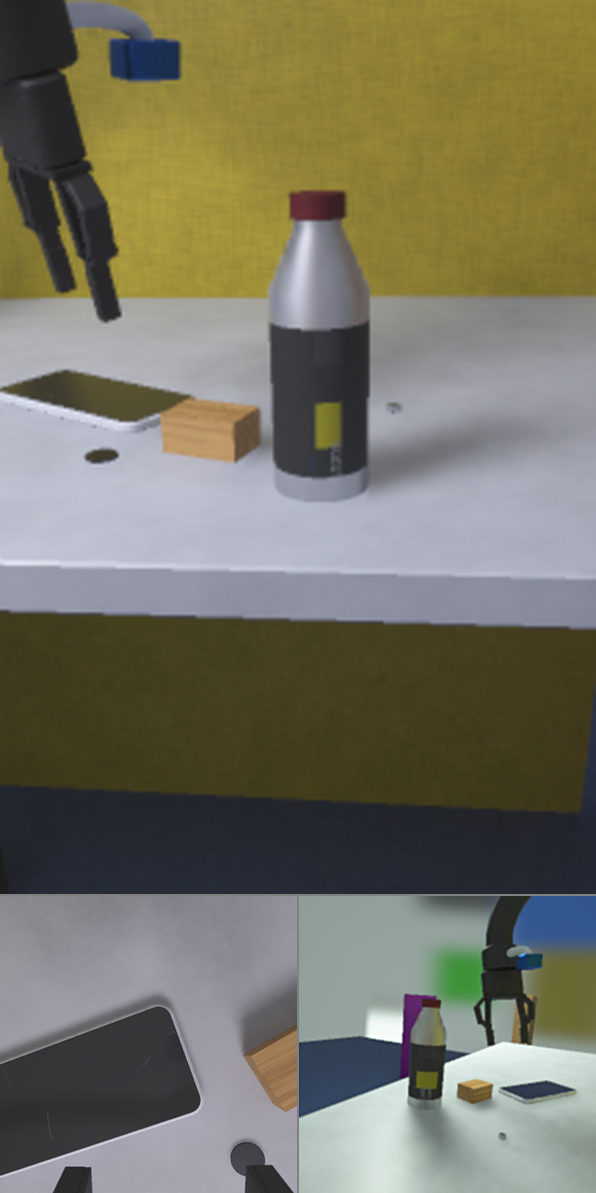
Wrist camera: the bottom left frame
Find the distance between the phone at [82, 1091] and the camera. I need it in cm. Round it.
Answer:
About 22 cm.
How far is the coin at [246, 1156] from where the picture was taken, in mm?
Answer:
Around 218 mm.
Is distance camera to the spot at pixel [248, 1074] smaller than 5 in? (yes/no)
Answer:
No.
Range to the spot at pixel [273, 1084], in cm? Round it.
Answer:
Around 19 cm.
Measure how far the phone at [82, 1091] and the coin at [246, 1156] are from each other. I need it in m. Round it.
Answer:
The distance is about 0.12 m.
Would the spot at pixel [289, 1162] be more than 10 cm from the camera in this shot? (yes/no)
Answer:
Yes.
